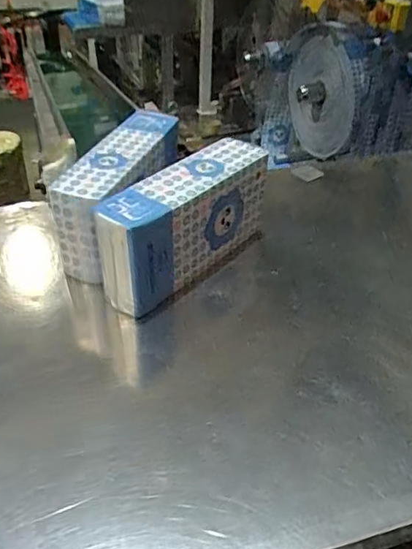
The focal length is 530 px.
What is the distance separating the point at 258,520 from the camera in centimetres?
55.3

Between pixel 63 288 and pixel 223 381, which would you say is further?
pixel 63 288

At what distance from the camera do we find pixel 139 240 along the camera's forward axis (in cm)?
73.0

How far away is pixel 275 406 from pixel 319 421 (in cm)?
5.7

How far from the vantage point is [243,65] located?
2670 millimetres

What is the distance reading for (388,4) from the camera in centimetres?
158.4

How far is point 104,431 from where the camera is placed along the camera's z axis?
0.639 m

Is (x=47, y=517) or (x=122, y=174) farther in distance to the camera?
(x=122, y=174)

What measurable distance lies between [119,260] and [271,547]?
1.389 ft

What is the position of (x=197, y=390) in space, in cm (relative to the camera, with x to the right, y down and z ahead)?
(-1.1, 15.3, 69.5)

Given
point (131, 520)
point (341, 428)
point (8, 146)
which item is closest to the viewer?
point (131, 520)

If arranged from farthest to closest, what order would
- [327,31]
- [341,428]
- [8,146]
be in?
[8,146] > [327,31] > [341,428]

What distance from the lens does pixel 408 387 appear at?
2.324ft

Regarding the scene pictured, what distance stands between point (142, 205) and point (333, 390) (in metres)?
0.364

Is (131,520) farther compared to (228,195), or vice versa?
(228,195)

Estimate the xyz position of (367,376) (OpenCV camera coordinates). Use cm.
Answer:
(21.7, 13.8, 71.9)

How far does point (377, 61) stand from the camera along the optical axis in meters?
1.825

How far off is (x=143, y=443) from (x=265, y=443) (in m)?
0.146

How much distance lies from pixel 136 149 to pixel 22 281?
323 mm

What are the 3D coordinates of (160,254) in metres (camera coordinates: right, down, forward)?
(-0.066, -0.029, 0.761)

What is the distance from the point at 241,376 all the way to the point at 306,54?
1781 mm

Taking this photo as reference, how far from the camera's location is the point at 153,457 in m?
0.607

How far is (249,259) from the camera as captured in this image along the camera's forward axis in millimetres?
982
